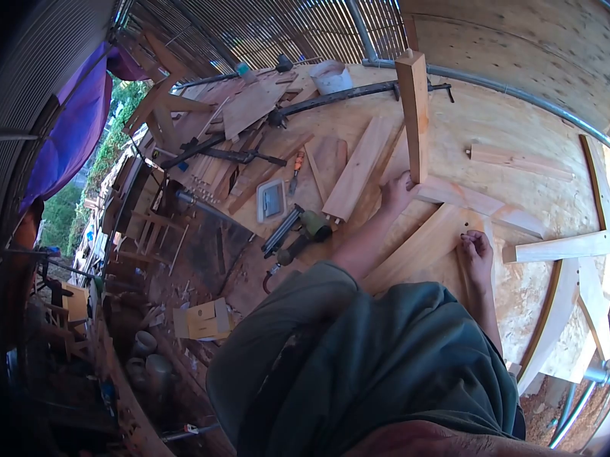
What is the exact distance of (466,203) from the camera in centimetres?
52.5

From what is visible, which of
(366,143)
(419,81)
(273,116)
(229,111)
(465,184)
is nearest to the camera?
(419,81)

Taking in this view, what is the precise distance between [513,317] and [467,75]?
0.87 m

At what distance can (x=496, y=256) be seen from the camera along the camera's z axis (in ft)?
1.56

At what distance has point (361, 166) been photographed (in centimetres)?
69.6

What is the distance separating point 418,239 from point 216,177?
2.742 feet

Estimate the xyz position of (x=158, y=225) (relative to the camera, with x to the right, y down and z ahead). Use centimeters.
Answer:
(-160.4, -1.8, 219.1)

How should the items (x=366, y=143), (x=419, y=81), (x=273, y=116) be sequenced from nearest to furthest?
(x=419, y=81) < (x=366, y=143) < (x=273, y=116)

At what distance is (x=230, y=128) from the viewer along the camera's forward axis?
89.8 centimetres

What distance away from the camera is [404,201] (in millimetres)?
578

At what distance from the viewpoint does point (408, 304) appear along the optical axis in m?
0.26

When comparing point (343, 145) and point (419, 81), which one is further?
point (343, 145)

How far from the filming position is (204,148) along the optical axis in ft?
3.35

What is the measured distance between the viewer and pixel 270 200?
2.891 feet

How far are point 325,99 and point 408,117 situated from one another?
0.54 meters

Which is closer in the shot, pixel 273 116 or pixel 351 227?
pixel 351 227

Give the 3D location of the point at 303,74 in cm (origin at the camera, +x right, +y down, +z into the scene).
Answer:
(-2.6, -83.3, 107.7)

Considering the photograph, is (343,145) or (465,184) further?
(343,145)

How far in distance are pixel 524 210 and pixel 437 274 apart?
0.33 m

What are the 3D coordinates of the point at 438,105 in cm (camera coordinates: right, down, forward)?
(48.4, -45.1, 67.3)

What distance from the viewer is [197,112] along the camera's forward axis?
145.7 cm

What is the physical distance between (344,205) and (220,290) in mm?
1544

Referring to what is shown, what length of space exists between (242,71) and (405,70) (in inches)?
47.07
